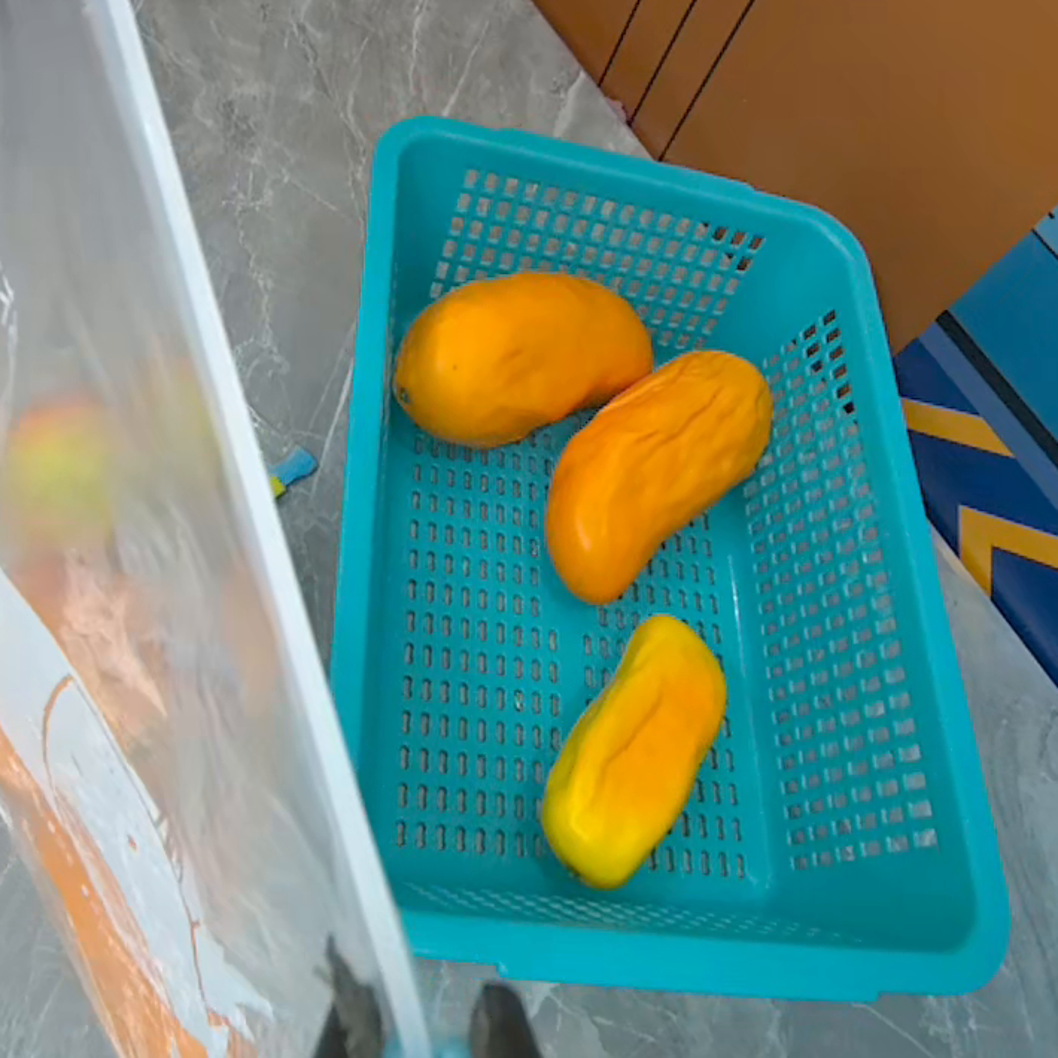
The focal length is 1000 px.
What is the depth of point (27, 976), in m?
0.380
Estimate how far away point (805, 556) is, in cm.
49.7
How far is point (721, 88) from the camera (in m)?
0.640
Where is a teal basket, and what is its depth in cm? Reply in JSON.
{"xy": [823, 882], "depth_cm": 43.9}
